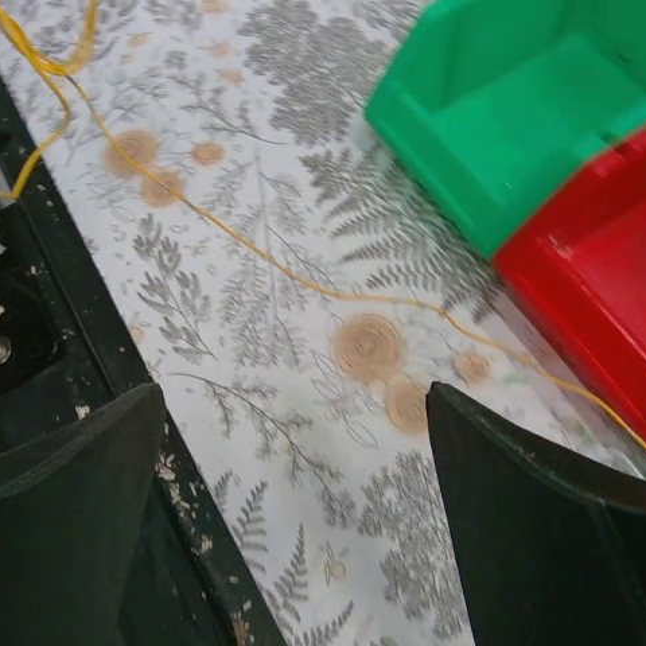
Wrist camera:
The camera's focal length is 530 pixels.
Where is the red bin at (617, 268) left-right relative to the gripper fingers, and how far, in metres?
Best guess: 0.177m right.

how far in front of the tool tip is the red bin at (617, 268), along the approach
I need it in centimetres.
13.2cm.

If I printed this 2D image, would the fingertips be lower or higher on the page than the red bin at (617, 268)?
In the 2D image, the fingertips appear lower than the red bin at (617, 268).

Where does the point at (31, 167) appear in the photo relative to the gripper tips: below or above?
In the photo, the point at (31, 167) is above the gripper tips.

